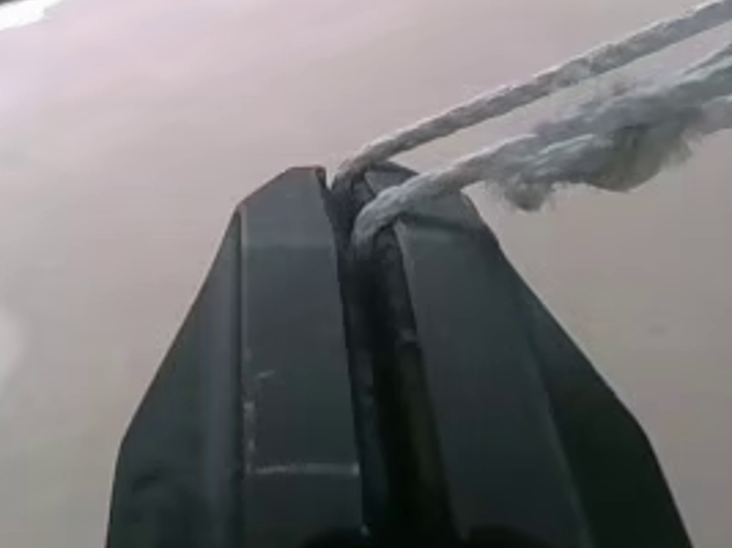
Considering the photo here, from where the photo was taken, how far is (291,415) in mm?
66

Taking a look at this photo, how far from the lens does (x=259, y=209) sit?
0.283 ft

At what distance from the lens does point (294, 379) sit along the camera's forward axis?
2.69 inches

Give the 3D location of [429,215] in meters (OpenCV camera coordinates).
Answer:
(0.005, -0.004, 0.082)

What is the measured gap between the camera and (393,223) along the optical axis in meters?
0.081

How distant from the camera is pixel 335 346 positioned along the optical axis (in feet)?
0.231

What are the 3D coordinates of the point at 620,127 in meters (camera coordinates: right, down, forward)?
(0.019, -0.011, 0.085)

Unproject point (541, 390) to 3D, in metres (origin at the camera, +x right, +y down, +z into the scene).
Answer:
(0.010, 0.007, 0.069)

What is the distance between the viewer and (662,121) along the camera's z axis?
8.4 cm

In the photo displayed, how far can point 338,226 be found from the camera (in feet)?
0.279

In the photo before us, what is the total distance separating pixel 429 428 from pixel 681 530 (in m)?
0.016

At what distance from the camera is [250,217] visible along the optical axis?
8.5 cm

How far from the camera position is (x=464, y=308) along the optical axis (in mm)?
72
